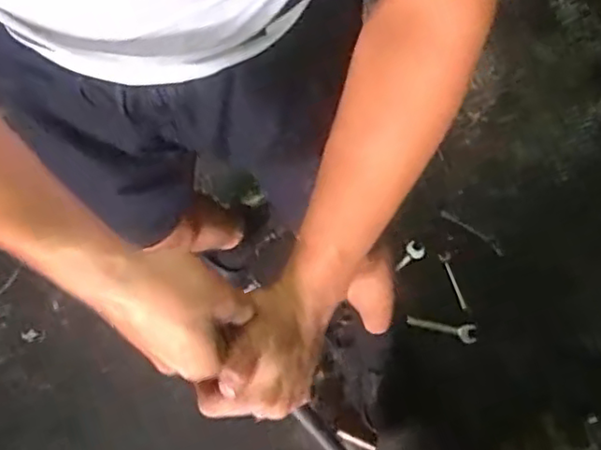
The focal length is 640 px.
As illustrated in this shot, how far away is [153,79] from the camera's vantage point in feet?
1.690

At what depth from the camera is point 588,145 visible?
142.9 cm

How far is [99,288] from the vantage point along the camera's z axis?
14.39 inches

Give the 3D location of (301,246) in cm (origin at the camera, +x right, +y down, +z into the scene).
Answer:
(0.1, 1.6, 46.1)

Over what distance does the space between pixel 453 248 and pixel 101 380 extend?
80.3cm

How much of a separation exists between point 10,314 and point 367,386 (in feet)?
2.590

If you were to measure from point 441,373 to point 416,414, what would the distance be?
0.102 m

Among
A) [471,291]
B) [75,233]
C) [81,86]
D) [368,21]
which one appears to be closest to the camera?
[75,233]

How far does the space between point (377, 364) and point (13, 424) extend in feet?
2.512

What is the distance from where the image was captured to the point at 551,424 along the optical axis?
3.998 ft

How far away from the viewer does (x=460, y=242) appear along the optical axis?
141.9 cm

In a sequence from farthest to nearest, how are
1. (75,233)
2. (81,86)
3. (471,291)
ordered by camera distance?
1. (471,291)
2. (81,86)
3. (75,233)

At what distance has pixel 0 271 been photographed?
4.678 ft

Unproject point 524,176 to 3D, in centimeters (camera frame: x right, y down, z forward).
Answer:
(51.4, -11.0, 145.5)

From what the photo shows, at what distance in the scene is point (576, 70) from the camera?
1480mm

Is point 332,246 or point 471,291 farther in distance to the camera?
point 471,291

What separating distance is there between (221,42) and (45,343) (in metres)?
1.094

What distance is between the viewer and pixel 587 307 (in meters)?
1.303

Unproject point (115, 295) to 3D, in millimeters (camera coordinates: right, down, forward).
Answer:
(-105, 40, 366)

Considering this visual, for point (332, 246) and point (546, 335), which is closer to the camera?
point (332, 246)

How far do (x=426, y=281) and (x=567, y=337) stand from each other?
1.011 feet

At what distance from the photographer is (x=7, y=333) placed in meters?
1.410
